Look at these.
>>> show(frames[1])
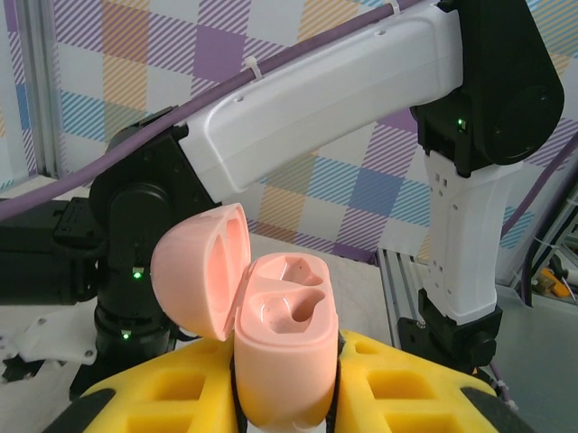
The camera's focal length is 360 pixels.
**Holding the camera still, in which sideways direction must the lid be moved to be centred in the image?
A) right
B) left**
A) right

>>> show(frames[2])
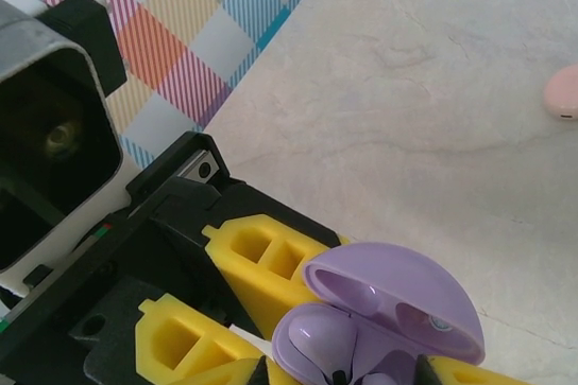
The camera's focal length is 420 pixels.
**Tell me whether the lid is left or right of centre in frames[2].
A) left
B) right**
B) right

